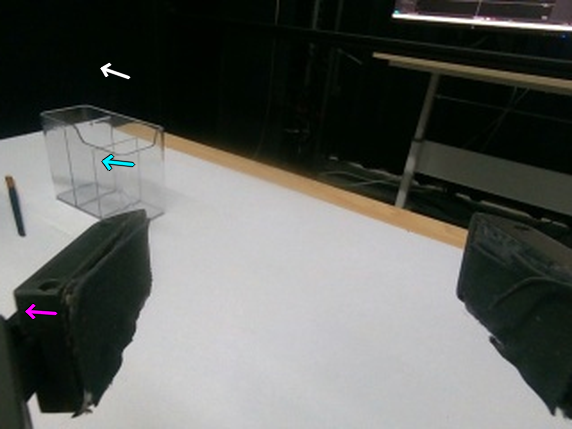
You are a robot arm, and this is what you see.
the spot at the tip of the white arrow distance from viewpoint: 140.1 centimetres
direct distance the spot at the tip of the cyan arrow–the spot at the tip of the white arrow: 124.4 centimetres
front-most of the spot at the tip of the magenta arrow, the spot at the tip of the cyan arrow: The spot at the tip of the magenta arrow
